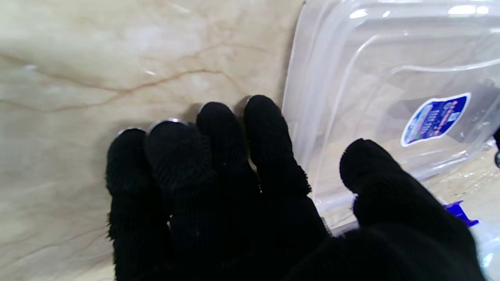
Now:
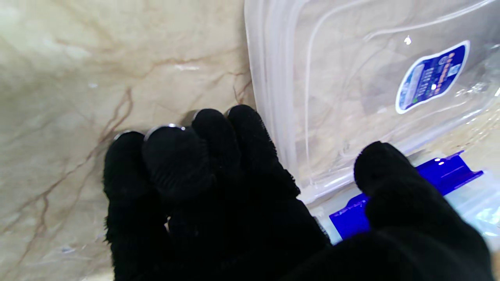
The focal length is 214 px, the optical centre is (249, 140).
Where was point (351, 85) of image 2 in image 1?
[371, 112]
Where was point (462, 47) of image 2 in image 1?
[464, 98]
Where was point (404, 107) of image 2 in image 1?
[408, 141]
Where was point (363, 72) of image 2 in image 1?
[383, 103]
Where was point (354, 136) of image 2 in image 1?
hidden
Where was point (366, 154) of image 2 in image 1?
on the gripper
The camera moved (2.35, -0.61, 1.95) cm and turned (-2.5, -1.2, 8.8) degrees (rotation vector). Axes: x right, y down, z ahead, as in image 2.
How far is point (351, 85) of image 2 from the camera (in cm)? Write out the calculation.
Same point in image 1: (371, 112)
Lens distortion: small
Corrected for the turn = (371, 112) rotated by (2.5, 1.2, -8.8) degrees = (371, 83)
Disparity in x = 371 − 351 = 20 px
Pixels from centre = 371 − 249 = 122 px
Depth = (focal length × move right − pixels from centre × move ahead) ÷ disparity = (214 × 2.35 − 122 × 1.95) ÷ 20 = (502.9 − 237.9) ÷ 20 = 265 ÷ 20 = 13.2 cm
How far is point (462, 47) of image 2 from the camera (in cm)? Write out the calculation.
Same point in image 1: (464, 98)
Lens distortion: too large to triangulate
Depth ≈ 15.1 cm
